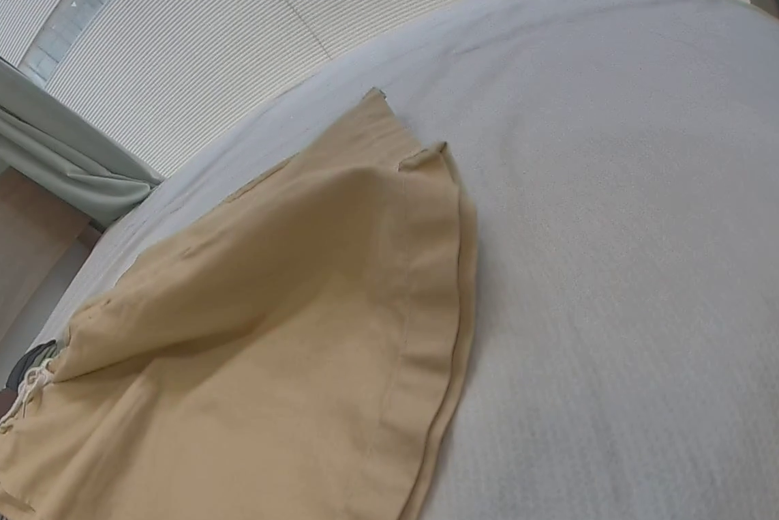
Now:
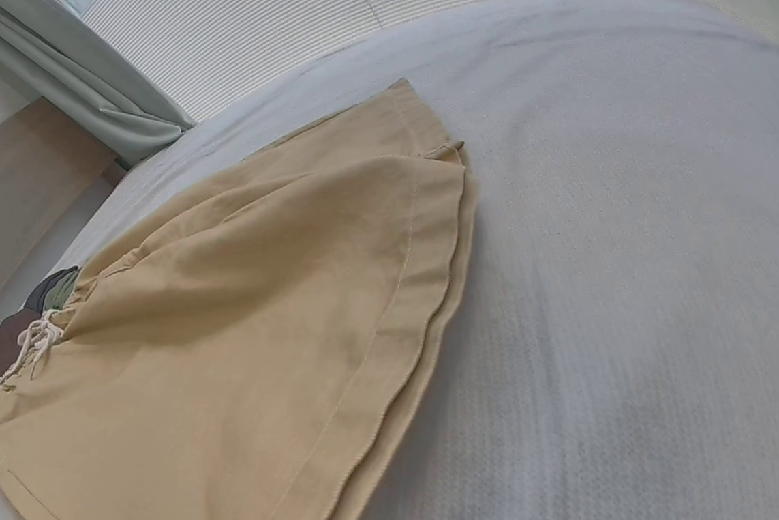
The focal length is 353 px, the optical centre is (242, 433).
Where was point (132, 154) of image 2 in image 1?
[105, 216]
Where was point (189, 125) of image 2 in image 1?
[157, 181]
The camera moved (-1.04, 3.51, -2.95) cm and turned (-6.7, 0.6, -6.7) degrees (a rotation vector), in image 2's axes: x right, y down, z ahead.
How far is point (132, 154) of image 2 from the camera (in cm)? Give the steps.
Match in image 1: (105, 216)
Lens distortion: too large to triangulate
Estimated depth ≈ 103.1 cm
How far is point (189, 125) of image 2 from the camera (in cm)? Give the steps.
Match in image 1: (157, 181)
Lens distortion: too large to triangulate
Estimated depth ≈ 97.3 cm
